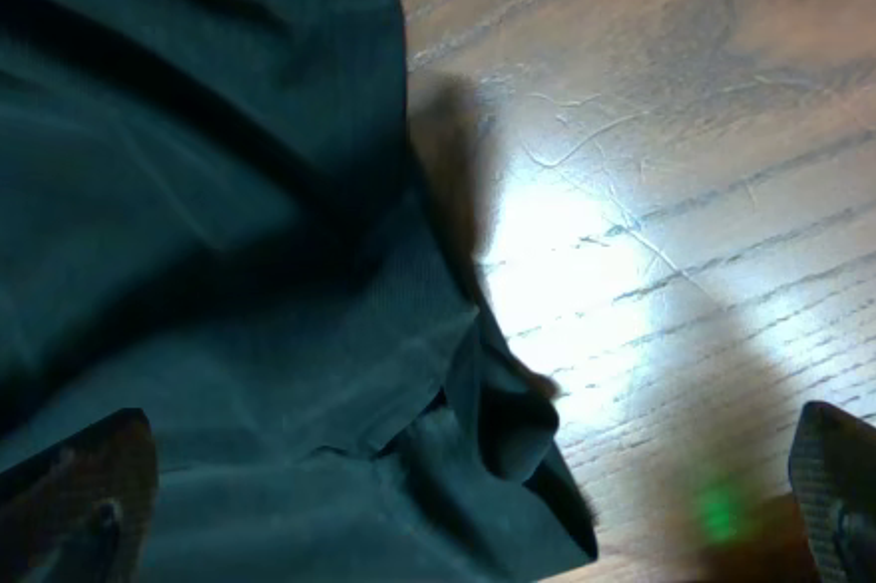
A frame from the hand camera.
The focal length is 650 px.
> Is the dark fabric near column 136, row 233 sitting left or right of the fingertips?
left
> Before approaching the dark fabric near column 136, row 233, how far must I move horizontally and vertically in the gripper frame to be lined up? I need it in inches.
left 4.4in; down 0.8in
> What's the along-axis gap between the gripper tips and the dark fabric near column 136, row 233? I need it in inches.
4.7in
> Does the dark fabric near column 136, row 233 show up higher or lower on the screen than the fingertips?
higher
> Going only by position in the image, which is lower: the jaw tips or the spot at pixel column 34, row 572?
the spot at pixel column 34, row 572
